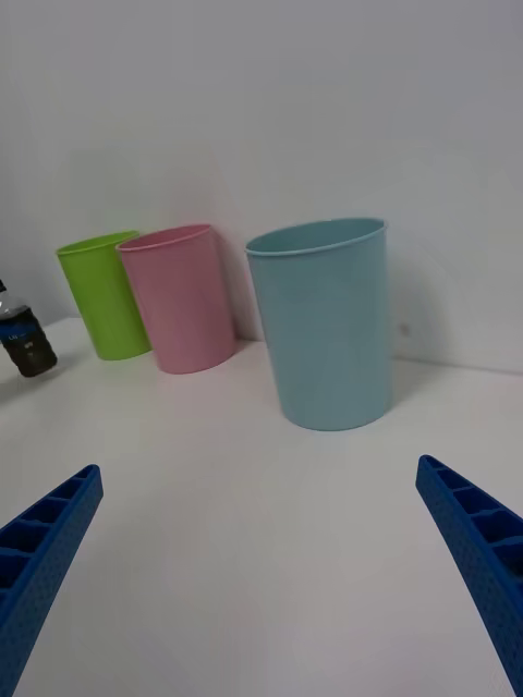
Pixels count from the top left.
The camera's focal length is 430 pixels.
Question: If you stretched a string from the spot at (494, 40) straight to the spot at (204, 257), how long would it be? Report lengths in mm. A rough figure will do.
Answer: roughly 421 mm

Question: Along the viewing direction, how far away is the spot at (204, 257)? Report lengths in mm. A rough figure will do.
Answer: I'd estimate 651 mm.

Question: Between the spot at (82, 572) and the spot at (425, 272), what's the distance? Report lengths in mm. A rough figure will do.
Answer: Just about 503 mm.

